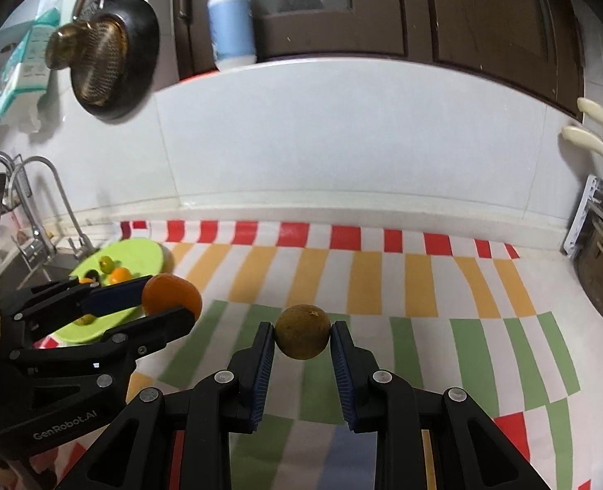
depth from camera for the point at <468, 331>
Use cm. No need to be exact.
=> about 21 cm
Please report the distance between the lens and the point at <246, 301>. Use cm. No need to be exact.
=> about 27 cm
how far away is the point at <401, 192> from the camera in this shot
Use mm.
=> about 337 mm
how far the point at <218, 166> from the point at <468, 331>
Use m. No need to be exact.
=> about 0.39 m
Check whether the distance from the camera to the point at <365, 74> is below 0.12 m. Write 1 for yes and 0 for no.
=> 0
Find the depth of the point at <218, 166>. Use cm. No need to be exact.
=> about 36 cm
